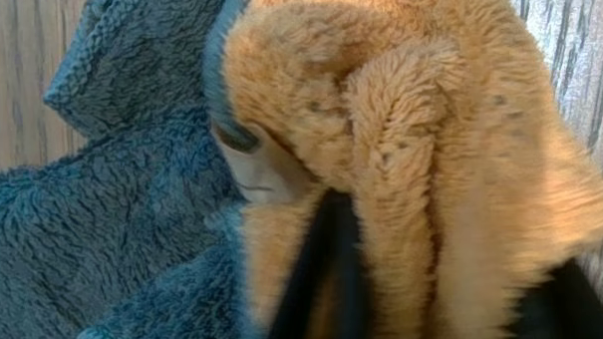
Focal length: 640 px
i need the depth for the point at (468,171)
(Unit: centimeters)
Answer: 10.3
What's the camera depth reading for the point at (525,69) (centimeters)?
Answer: 10.6
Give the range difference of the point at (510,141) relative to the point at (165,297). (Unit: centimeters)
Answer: -4.2
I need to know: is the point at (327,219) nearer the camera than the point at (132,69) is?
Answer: yes
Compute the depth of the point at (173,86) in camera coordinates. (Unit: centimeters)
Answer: 15.8
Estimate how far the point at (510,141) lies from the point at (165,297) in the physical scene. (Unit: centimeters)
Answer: 8.3
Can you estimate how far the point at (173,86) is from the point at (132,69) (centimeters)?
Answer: 1.0
